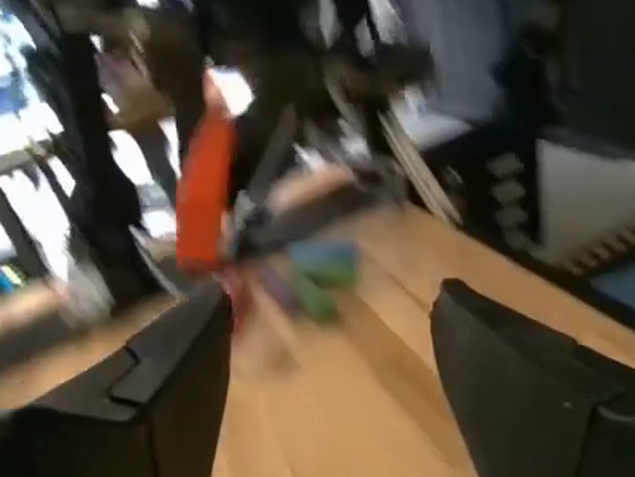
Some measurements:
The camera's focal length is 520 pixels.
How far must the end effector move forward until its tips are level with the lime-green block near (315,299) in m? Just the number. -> 0.365
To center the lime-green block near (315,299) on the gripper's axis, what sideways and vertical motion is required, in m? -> right 0.021, down 0.201
